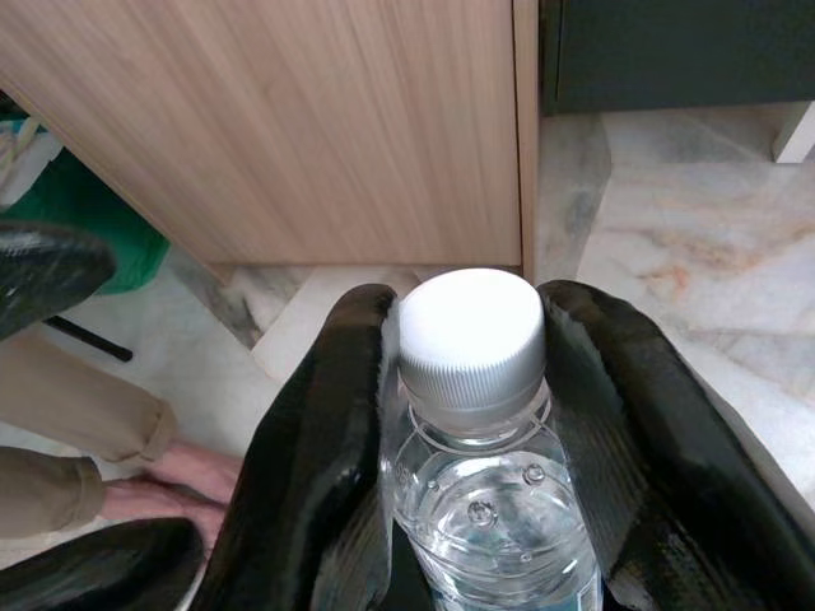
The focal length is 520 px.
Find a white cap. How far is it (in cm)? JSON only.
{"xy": [471, 323], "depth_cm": 9.1}
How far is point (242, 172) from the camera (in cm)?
66.0
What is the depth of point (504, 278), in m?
0.10
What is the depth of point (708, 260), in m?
0.80
